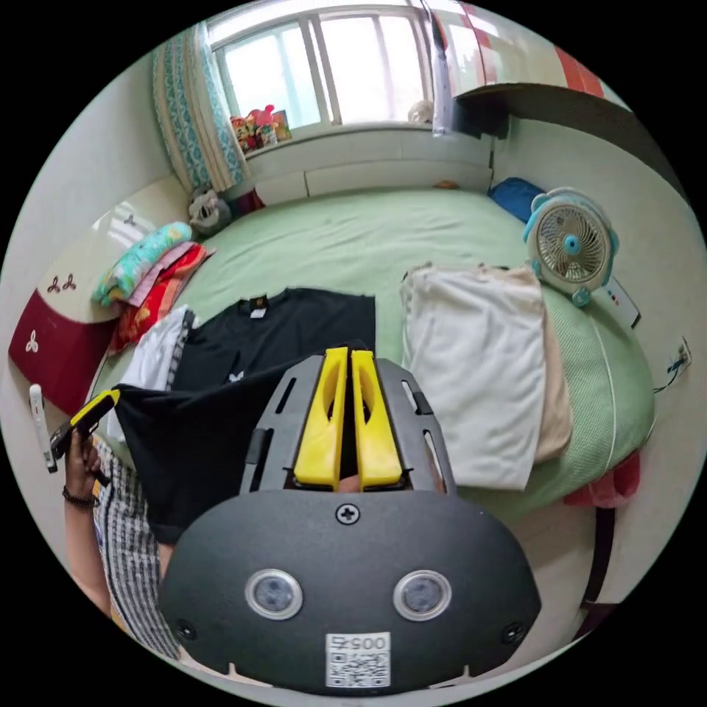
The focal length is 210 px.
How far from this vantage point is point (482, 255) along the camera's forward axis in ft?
2.076

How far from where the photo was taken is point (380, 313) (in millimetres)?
522

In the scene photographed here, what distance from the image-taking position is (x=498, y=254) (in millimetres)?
633

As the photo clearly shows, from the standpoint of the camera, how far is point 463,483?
8.74 inches

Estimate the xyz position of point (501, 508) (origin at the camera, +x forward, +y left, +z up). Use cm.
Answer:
(27.3, -27.7, -28.9)

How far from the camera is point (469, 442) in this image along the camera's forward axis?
0.795 ft

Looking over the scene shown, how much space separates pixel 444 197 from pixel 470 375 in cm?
142.7

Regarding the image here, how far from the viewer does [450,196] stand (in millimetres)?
1094

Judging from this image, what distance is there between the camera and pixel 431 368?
0.307m

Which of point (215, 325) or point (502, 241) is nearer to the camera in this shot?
point (215, 325)

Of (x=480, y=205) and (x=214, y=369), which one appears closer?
(x=214, y=369)

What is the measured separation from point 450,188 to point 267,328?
1742 millimetres

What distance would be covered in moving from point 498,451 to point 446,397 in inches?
4.46

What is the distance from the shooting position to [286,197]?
1389 mm

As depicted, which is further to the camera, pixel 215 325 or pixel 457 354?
pixel 215 325

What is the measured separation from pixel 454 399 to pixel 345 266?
1.874 ft

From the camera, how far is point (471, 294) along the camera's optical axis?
0.338 m

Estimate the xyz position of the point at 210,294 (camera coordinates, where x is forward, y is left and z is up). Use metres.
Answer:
(0.741, 0.638, 0.273)

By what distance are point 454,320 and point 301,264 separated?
0.626 meters

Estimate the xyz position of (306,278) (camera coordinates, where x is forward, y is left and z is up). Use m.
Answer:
(0.658, 0.170, 0.268)

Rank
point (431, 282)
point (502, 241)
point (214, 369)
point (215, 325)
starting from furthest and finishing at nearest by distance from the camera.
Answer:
point (502, 241)
point (215, 325)
point (214, 369)
point (431, 282)

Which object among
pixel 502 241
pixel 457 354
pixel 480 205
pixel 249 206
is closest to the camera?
pixel 457 354

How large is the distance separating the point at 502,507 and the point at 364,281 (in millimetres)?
670
